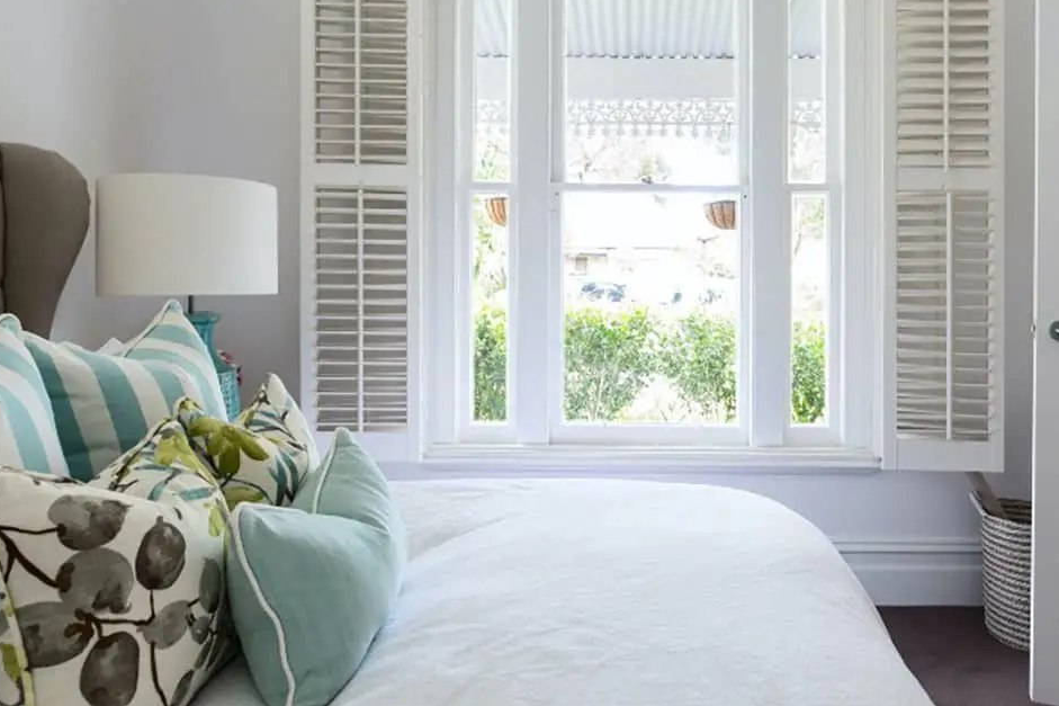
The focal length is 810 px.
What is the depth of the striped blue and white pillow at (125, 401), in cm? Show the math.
Opposite edges: (52, 408), (209, 356)
Actual size ≈ 23.9 cm
Apparent size = √((209 − 52)² + (408 − 356)²) = 165 px
Distance from the camera = focal length × actual size / apparent size = 810 × 23.9 / 165 = 117.3 cm
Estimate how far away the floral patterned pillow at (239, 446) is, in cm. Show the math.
Opposite edges: (176, 406), (311, 470)
Actual size ≈ 21.0 cm
Apparent size = √((311 − 176)² + (470 − 406)²) = 149 px
Distance from the camera = focal length × actual size / apparent size = 810 × 21.0 / 149 = 114.2 cm
